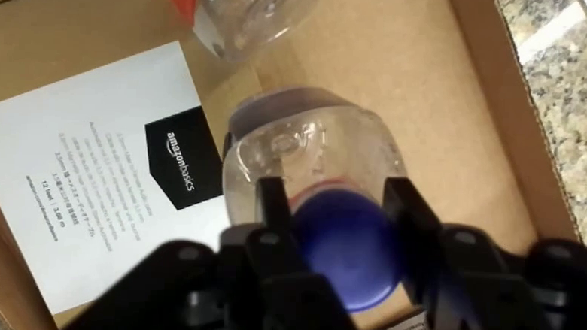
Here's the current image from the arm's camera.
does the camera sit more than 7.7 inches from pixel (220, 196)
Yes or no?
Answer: Yes
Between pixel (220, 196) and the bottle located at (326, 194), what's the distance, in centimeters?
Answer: 17.2 centimeters
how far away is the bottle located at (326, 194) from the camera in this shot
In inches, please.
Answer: 6.2 inches
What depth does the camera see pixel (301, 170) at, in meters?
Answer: 0.175 meters
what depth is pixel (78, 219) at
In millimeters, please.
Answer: 306 millimeters
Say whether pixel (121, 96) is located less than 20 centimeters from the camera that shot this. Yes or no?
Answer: No
